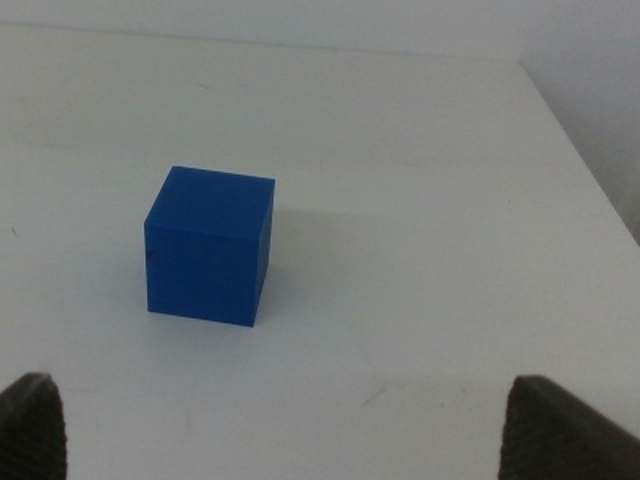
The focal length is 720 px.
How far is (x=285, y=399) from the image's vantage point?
0.29 meters

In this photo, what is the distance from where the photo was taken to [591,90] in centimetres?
65.2

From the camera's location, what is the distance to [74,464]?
253 millimetres

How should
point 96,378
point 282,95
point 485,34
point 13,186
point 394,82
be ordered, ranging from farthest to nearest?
point 485,34
point 394,82
point 282,95
point 13,186
point 96,378

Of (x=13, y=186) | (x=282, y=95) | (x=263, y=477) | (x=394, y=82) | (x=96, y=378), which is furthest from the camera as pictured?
(x=394, y=82)

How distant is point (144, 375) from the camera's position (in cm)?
29.3

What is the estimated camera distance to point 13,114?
0.47 metres

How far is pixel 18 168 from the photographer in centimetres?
41.3

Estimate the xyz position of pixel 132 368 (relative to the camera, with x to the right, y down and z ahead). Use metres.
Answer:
(-0.078, 0.054, 0.295)

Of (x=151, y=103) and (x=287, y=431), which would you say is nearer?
(x=287, y=431)

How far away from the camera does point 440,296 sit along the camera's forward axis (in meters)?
0.36

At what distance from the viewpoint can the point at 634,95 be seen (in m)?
0.66

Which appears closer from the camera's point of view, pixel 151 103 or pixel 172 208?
pixel 172 208

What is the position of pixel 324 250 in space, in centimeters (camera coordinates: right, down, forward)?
(0.2, 0.5, 38.0)

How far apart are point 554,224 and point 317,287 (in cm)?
15.2

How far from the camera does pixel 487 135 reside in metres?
0.51

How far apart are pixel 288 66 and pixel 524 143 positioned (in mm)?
194

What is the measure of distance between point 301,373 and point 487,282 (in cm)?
11.8

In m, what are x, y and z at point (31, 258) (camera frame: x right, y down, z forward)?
(-0.142, 0.009, 0.345)

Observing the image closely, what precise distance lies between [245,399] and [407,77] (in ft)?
1.20

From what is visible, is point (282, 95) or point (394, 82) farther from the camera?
point (394, 82)

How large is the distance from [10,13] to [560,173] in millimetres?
457

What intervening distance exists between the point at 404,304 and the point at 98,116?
25.6 cm
